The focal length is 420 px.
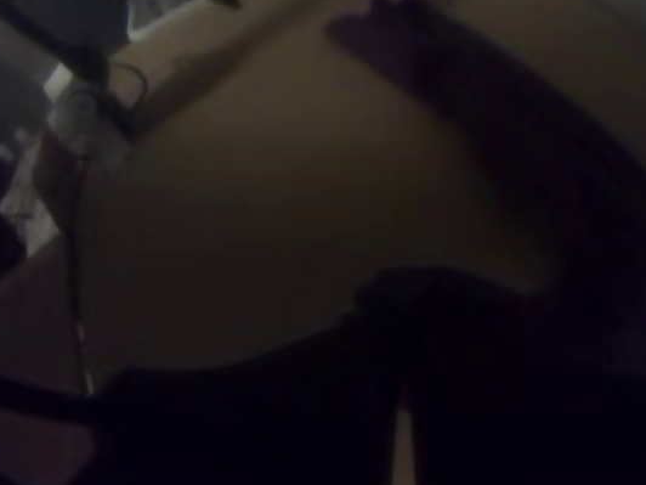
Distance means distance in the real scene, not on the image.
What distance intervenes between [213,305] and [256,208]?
103 mm

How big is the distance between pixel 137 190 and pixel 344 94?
10.58 inches

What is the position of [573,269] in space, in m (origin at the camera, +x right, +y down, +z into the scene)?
(0.200, 0.025, 0.293)

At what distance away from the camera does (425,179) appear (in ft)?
1.20

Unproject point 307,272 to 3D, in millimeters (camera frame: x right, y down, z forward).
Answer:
(-13, 26, 361)

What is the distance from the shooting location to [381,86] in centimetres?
42.8

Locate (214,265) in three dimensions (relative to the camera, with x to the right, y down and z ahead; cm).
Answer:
(-10.5, 2.3, 39.2)

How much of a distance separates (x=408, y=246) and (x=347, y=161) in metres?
0.11

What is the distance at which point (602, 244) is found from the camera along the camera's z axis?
0.29 m

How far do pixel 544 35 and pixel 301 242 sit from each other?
37.4 cm

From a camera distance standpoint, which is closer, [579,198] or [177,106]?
[579,198]

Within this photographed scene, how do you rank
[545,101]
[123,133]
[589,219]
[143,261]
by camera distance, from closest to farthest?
[589,219], [545,101], [143,261], [123,133]

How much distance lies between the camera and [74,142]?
458mm

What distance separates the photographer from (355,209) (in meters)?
0.37

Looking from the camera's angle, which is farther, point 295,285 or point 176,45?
point 176,45

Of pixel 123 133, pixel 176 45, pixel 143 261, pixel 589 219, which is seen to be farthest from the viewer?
pixel 176 45

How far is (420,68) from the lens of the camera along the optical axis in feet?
1.35

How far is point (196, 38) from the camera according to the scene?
0.58m

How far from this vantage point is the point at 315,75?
0.46 metres

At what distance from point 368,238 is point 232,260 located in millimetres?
130

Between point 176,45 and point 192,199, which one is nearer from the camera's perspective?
point 192,199

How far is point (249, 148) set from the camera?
440mm

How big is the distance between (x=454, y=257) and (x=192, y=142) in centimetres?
32.7
